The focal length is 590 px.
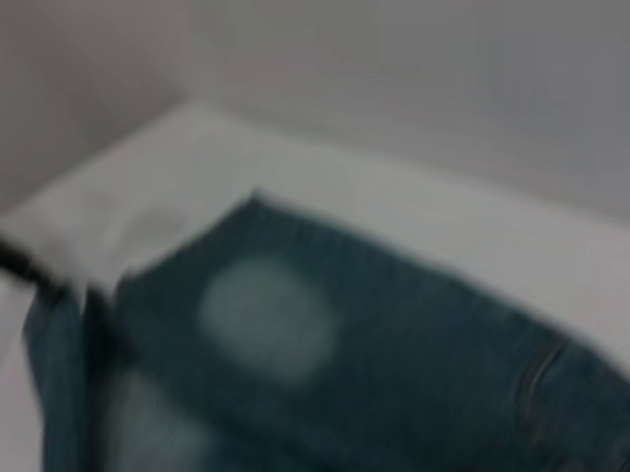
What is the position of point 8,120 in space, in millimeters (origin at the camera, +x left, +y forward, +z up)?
(701, 1347, 262)

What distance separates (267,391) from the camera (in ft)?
1.50

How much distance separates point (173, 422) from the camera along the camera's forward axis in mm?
463

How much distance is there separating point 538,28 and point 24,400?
0.51 m

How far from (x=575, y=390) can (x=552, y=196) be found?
0.17 meters

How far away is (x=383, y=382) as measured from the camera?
42.8 cm

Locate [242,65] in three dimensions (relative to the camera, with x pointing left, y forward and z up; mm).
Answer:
(94, 709, 204)

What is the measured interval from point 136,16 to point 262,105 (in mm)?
244

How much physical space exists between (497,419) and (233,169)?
0.50 meters

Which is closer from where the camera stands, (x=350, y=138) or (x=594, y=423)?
(x=594, y=423)

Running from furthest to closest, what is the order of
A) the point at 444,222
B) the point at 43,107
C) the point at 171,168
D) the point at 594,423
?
the point at 43,107 → the point at 171,168 → the point at 444,222 → the point at 594,423

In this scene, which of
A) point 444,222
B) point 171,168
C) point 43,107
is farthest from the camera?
point 43,107

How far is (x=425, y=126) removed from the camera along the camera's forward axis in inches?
21.21

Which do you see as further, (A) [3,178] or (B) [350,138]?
(A) [3,178]

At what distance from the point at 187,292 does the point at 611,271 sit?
37.9 centimetres

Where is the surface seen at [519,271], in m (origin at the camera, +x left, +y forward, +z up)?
(-0.154, 0.467, -0.027)

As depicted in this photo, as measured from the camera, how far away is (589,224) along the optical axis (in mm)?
476

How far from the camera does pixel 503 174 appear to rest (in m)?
0.51

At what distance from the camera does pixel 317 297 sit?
521 millimetres

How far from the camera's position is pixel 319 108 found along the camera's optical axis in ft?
2.14

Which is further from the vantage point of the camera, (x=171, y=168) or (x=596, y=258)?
(x=171, y=168)

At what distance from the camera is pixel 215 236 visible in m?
0.66

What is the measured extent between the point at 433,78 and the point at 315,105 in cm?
19.1
